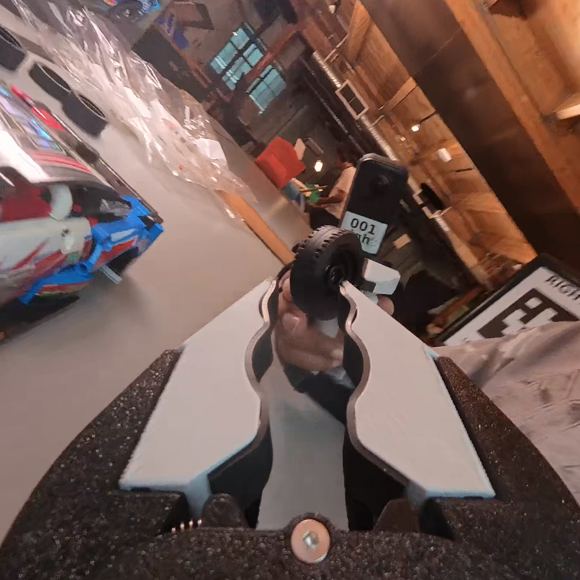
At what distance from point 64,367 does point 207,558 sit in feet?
0.531

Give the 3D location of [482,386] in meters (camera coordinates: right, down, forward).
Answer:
(0.214, 0.109, 0.359)

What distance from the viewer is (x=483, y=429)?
0.226 ft

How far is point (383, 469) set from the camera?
6.3 cm

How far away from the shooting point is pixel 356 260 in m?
0.166

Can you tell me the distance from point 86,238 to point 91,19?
493 millimetres

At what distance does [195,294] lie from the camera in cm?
34.0

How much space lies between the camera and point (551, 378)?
287mm

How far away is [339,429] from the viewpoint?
370 mm

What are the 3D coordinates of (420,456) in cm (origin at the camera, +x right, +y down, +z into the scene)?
(2.6, 3.4, 6.4)

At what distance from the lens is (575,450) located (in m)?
0.216

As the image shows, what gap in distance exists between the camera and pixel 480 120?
12.943 feet

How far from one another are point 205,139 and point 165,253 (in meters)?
0.402

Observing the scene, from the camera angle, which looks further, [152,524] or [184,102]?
[184,102]

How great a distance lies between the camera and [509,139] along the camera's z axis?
3832mm

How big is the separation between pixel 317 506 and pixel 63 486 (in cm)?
22.9

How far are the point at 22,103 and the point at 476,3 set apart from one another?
4.450 m

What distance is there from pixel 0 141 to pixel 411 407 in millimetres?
172

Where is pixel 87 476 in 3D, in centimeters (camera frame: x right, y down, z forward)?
(-3.7, 3.5, 6.4)
